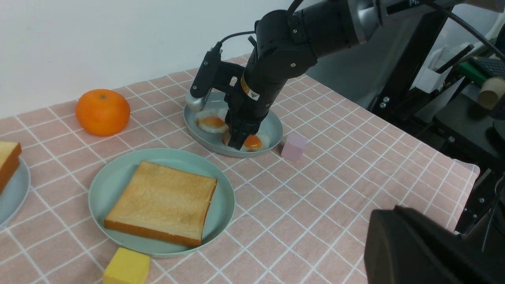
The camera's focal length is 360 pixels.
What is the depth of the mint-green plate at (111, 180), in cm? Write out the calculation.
Physical span ≈ 19.1 cm
Opposite edges: (88, 202), (234, 202)
Apparent span = 234 − 88 = 146 px
Distance from the camera = focal length × physical span / apparent span = 360 × 19.1 / 146 = 47.1 cm
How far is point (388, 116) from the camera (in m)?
0.961
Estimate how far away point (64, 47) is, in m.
0.550
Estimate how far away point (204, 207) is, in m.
0.485
